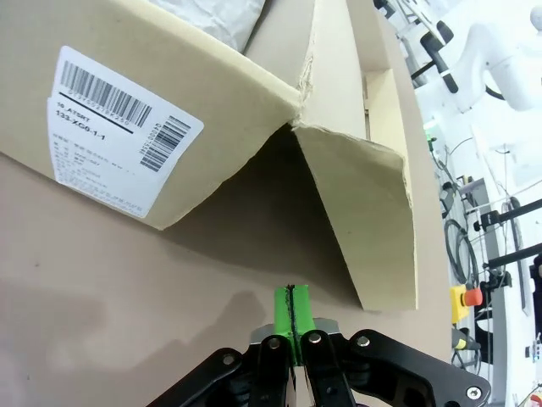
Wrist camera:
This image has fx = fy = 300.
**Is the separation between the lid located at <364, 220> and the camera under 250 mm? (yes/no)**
Yes.

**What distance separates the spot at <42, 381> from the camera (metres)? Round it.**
About 0.10 m from the camera.

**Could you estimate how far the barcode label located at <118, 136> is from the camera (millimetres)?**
It's roughly 89 mm from the lens.

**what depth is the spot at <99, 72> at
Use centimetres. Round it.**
7 cm, roughly.

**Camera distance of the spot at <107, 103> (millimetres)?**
I'd say 77 mm.

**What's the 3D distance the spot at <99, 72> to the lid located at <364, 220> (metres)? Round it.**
Best guess: 0.10 m.

